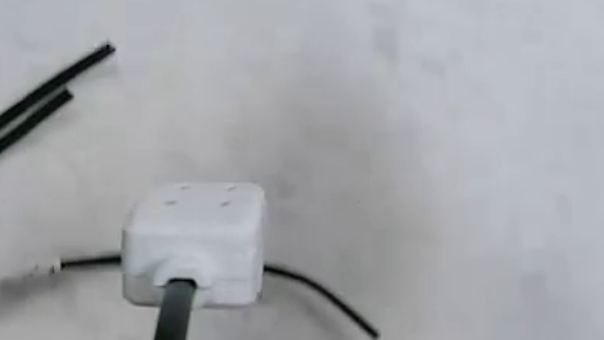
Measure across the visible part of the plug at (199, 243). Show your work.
Physical span ≈ 3.1 cm
Edges: (122, 242), (263, 245)
Apparent span = √((263 - 122)² + (245 - 242)²) = 141 px
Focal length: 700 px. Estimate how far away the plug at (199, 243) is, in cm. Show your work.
Depth = focal length · physical span / apparent span = 700 · 3.1 / 141 = 15.4 cm
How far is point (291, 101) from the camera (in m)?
0.27
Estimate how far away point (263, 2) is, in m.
0.27
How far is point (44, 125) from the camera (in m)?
0.28
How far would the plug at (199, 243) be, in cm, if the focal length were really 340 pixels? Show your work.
Depth = focal length · physical span / apparent span = 340 · 3.1 / 141 = 7.5 cm
